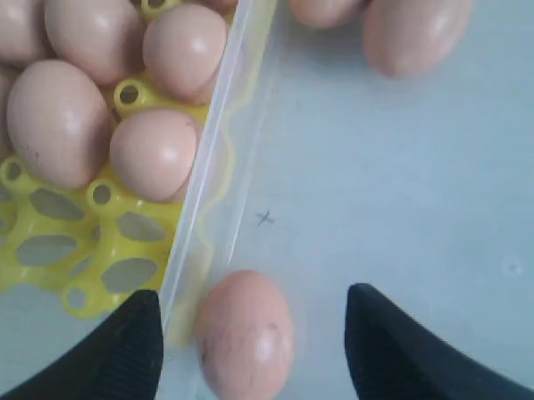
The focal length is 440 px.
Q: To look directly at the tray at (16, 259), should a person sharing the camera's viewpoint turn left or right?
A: Left.
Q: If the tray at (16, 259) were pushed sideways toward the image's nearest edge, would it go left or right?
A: Left.
